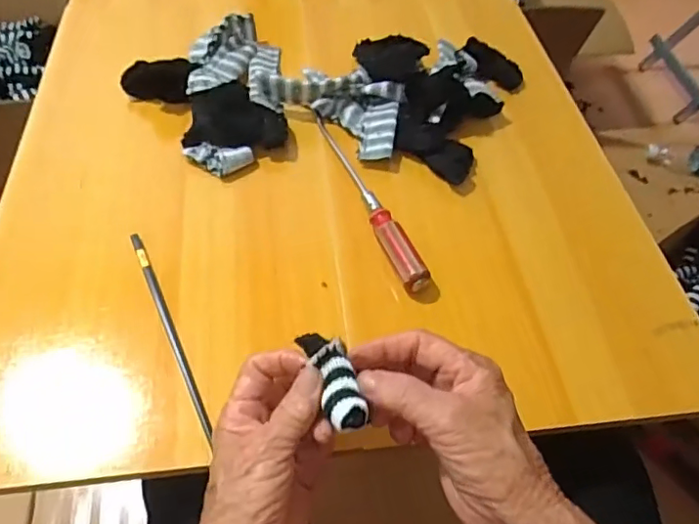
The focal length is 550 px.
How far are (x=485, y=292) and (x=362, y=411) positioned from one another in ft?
0.662

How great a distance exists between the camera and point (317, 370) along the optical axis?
0.335 metres

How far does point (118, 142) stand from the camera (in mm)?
571

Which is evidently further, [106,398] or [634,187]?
[634,187]

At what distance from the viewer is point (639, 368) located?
16.97 inches

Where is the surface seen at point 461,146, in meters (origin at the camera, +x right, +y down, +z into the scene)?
(0.116, -0.120, 0.574)

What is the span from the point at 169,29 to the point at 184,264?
37.4 cm

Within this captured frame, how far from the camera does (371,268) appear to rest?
47.7 centimetres

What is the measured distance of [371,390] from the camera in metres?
0.321

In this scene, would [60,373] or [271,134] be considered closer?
[60,373]

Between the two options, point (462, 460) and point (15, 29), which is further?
point (15, 29)

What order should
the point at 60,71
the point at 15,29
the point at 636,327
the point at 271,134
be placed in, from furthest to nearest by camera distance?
1. the point at 15,29
2. the point at 60,71
3. the point at 271,134
4. the point at 636,327

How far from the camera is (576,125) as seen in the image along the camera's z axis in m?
0.616

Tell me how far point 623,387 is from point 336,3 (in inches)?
23.43

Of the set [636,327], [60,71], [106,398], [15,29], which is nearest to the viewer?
[106,398]

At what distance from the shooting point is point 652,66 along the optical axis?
1.427m

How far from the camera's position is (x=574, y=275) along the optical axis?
48.7 cm

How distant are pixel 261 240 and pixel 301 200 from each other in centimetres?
6.1

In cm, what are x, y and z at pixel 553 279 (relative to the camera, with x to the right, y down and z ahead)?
(17.7, 1.5, 48.1)

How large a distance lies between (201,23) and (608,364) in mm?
609

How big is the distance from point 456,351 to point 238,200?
0.888 ft

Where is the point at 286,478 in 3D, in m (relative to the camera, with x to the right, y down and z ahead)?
(-0.034, 0.118, 0.302)

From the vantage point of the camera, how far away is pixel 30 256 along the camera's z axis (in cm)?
47.4
